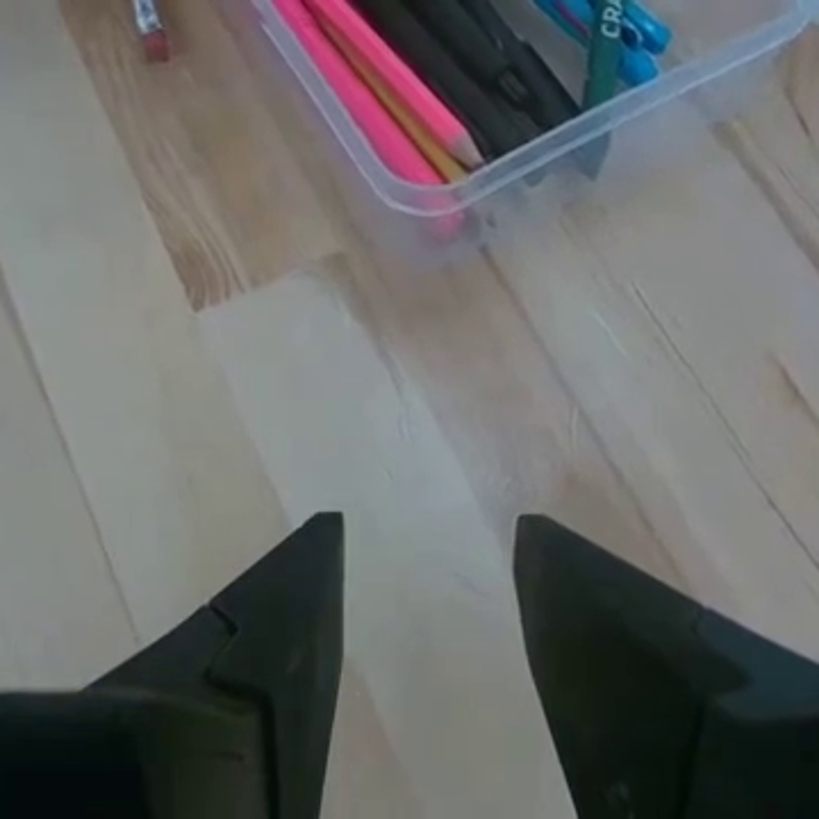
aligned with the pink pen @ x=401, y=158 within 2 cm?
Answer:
no
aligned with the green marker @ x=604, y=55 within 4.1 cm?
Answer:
no
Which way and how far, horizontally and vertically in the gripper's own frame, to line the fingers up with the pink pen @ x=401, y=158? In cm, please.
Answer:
left 0.1 / up 5.1
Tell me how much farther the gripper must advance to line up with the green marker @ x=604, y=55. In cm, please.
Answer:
12.8
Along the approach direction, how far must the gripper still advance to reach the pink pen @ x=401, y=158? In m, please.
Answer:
0.113
